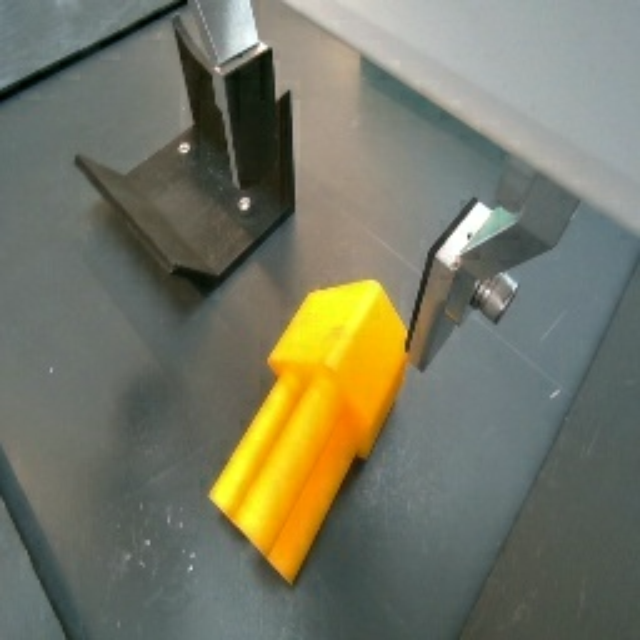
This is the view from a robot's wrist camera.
Q1. The spot at (156, 158) or the spot at (498, 473): which one is farther away from the camera?
A1. The spot at (156, 158)

Q2. For this image, determine the depth of the spot at (531, 453). Give it in mm.
A2. Approx. 216 millimeters

Q3. Please report the distance between the lens and the spot at (288, 336). Give it in mm.
A3. Approx. 214 millimeters

Q4. i need the depth for the spot at (93, 556)
Give it in mm.
A4. Approx. 194 millimeters

Q5. distance camera the spot at (71, 406)
Give it in mm.
A5. Approx. 230 millimeters

Q6. Report the depth value at the spot at (358, 483). Give it in mm.
A6. Approx. 210 millimeters

Q7. If you stretched a string from the spot at (71, 406) straight to the spot at (93, 556), how long would it be, in mm?
A7. Approx. 71 millimeters

Q8. How far apart are the spot at (498, 473) and the spot at (358, 483) in real space, point to point, in mm?
A8. Approx. 77 millimeters

